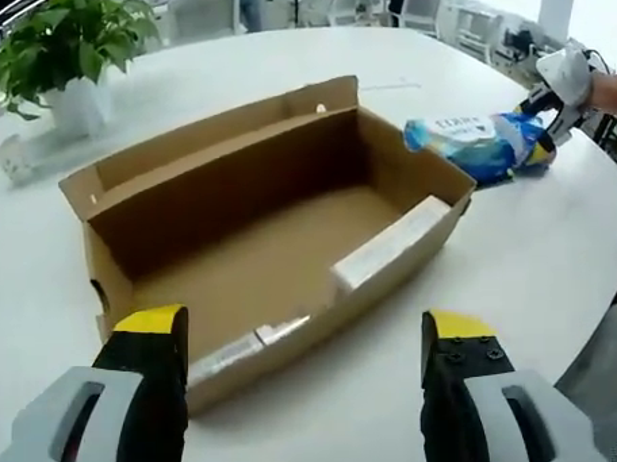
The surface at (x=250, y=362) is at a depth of 16.1 cm.
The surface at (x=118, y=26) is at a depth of 33.9 cm.
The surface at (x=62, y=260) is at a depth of 25.3 cm.
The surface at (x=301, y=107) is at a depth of 38.9 cm.
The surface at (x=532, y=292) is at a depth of 23.8 cm.
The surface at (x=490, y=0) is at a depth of 300.9 cm.
